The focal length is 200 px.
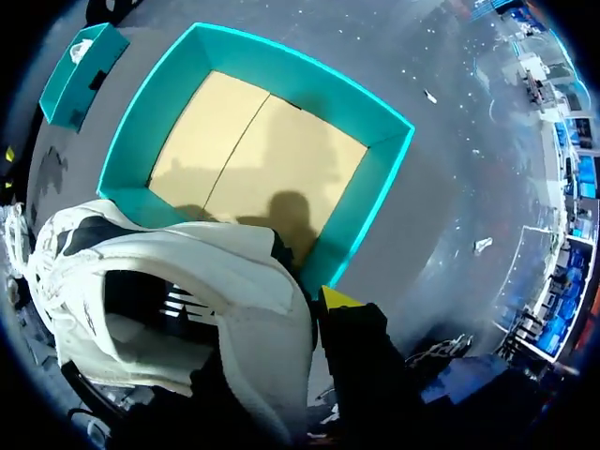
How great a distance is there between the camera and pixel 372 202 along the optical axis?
0.232 meters

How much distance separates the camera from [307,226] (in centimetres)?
35.7

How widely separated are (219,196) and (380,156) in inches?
10.89

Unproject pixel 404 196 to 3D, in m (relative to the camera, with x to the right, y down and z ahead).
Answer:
(0.210, -0.041, 0.380)

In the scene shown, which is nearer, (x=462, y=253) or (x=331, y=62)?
(x=331, y=62)

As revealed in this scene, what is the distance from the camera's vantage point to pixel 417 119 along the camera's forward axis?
0.364m

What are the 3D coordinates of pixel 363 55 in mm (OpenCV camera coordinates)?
(133, -363, 328)

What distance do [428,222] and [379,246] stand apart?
14.3 cm

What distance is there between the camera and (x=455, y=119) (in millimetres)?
377

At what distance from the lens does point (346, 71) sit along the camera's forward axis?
0.331 metres

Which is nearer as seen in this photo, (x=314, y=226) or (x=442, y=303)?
(x=314, y=226)

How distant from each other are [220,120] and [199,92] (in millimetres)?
89

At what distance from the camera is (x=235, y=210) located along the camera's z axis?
0.338 meters

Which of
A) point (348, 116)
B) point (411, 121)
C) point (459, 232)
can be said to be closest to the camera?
point (348, 116)

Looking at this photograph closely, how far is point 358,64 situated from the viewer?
0.331 m

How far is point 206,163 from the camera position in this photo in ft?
1.052

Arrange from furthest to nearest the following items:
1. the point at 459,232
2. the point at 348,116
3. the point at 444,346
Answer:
the point at 444,346, the point at 459,232, the point at 348,116

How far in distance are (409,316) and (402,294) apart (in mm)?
1222

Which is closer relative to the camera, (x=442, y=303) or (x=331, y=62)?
(x=331, y=62)

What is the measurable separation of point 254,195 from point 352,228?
0.179 m

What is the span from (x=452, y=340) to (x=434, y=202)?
2425mm

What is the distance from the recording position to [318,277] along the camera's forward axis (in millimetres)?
275

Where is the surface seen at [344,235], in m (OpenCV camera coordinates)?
(0.054, 0.027, 0.264)
